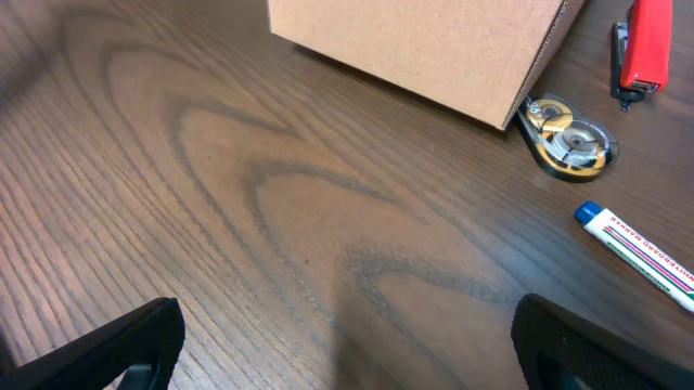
Which object lies further away from the lens, pixel (351,317) or pixel (445,152)? Reply in plain English.
Pixel (445,152) is deeper.

Can you tell if pixel (399,206) is more than 400mm away from the camera?
no

what's the gap in depth from pixel (611,298) to pixel (246,22)
[mm] Reply in plain English.
My estimate is 143mm.

how far pixel (548,140) from pixel (334,125)
[mm] Reply in plain English.
Looks like 141mm.

distance from camera to pixel (334,125), in mm? Reply in plain English.
That's 255mm.

How much distance separates the camera from pixel (548,140), in mm? Reply in plain English.
The depth is 222mm.

Can you estimate how far pixel (611,298) is from pixel (445,152), in mm? Reply in plain English.
That's roughly 123mm.

